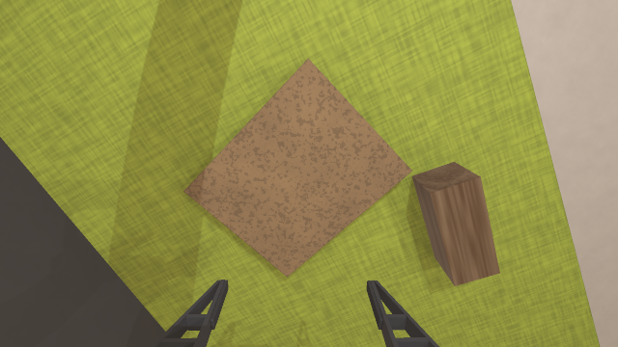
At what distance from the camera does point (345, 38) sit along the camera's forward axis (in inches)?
10.94

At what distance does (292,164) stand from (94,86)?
21.6 centimetres

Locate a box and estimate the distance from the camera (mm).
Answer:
(298, 172), 287 mm

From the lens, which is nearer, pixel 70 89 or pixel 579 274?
pixel 70 89

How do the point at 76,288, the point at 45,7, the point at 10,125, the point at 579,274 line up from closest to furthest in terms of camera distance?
the point at 45,7, the point at 10,125, the point at 579,274, the point at 76,288

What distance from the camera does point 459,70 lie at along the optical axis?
0.941 feet

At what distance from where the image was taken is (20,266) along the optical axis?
48.4 cm

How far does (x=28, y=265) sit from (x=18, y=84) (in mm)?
370

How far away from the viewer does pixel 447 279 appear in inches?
14.32

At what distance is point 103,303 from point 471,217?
684 mm

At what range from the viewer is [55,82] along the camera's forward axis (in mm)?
292

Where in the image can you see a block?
(457, 222)

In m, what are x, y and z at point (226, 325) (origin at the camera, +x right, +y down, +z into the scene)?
(-0.111, 0.204, 0.388)

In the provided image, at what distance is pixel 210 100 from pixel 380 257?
26.6 centimetres

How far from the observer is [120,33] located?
0.910 feet

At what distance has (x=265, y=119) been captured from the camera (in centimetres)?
27.1

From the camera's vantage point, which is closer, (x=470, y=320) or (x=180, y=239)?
(x=180, y=239)

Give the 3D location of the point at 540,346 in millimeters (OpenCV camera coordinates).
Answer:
(318, 238, 398)

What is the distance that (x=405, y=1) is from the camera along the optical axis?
0.879ft
